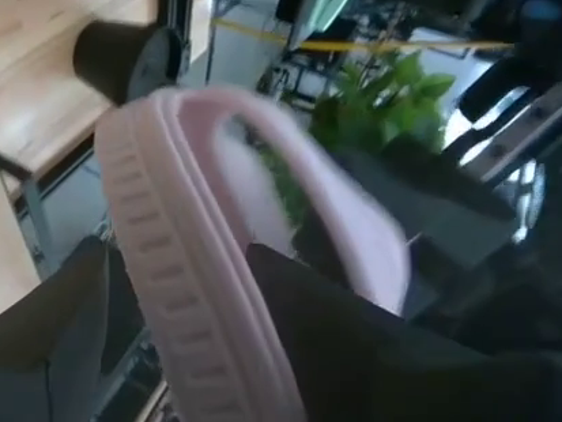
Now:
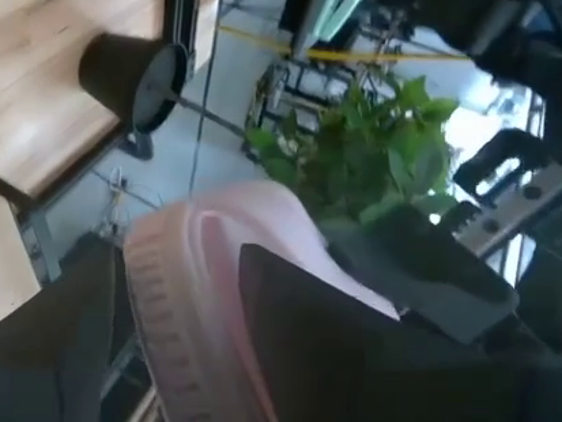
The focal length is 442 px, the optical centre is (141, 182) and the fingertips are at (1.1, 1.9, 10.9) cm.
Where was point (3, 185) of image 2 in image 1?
out of view
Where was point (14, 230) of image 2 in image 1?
[8, 211]
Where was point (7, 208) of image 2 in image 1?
out of view
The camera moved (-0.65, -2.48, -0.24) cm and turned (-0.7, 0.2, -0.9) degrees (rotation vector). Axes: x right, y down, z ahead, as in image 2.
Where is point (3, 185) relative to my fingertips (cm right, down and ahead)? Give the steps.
Same point in image 1: out of view, so can't triangulate
Depth by eye ≈ 29.3 cm
Right of the camera = (x - centre x) * depth / focal length = (3 - 141) * 29.3 / 442 = -9.1 cm
Down from the camera = (y - centre y) * depth / focal length = (185 - 182) * 29.3 / 442 = 0.2 cm
From the fingertips = (right, down, depth) - fingertips = (-9.1, 0.2, 29.3) - (1.1, 1.9, 10.9) = (-10.2, -1.7, 18.4) cm
If I closed now, would that point be between the fingertips? no
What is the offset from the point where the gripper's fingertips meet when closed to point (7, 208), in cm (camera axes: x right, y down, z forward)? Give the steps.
Same point in image 1: out of view, so can't triangulate
Depth by eye ≈ 31.1 cm
Right of the camera = (x - centre x) * depth / focal length = (7 - 141) * 31.1 / 442 = -9.4 cm
Down from the camera = (y - centre y) * depth / focal length = (208 - 182) * 31.1 / 442 = 1.8 cm
From the fingertips = (right, down, depth) - fingertips = (-9.4, 1.8, 31.1) - (1.1, 1.9, 10.9) = (-10.5, -0.1, 20.2) cm
If I closed now, would that point be between the fingertips? no
